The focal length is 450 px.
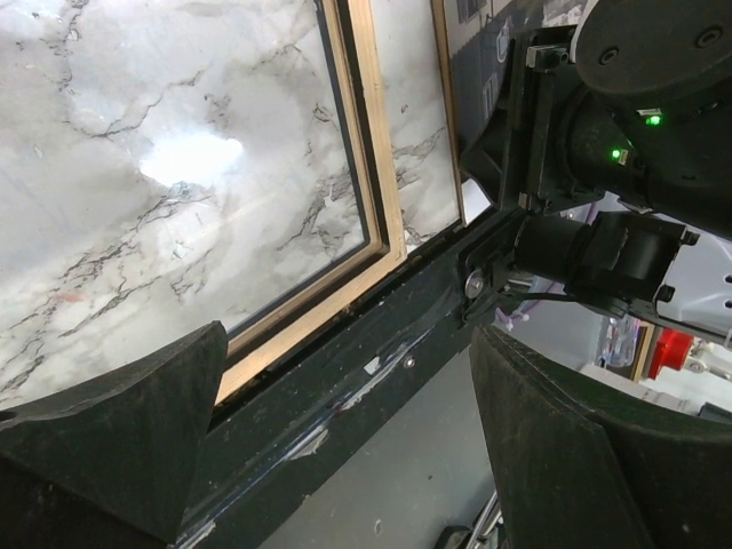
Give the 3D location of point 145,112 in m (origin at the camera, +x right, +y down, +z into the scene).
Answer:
(-0.094, -0.071, 0.188)

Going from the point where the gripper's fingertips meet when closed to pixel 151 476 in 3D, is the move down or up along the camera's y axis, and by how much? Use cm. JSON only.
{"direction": "down", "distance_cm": 2.4}

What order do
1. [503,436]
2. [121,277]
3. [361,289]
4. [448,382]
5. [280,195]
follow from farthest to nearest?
1. [448,382]
2. [361,289]
3. [280,195]
4. [121,277]
5. [503,436]

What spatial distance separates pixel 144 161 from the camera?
0.194 m

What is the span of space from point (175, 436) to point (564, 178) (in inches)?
9.42

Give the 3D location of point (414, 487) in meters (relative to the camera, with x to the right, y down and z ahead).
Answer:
(0.050, 0.228, 0.489)

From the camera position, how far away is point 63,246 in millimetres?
182

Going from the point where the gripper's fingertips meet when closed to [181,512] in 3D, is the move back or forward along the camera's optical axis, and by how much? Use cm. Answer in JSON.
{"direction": "back", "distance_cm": 3.8}

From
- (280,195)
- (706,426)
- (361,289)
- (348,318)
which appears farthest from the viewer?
(348,318)

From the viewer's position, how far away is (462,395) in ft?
1.639

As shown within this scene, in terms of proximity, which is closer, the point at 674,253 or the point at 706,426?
the point at 706,426

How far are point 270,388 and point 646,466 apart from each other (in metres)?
0.263

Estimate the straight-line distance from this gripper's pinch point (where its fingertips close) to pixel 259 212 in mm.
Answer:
121

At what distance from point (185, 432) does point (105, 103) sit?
0.456ft

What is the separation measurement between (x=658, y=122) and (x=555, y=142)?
4.30 inches

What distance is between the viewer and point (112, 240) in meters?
0.195

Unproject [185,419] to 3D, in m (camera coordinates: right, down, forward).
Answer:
(-0.047, 0.035, 0.113)

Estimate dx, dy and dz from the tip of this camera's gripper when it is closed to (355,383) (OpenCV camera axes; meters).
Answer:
(-0.005, 0.064, 0.207)

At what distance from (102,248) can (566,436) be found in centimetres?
19.4

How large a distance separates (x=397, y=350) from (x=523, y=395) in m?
0.284

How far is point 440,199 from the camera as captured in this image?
354 mm

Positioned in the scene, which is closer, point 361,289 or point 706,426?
point 706,426

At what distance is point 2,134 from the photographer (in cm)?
15.8

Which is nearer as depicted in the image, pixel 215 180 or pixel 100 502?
pixel 100 502

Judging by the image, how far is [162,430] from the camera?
10.1cm

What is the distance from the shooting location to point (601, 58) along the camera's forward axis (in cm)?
14.0

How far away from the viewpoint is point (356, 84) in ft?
0.800
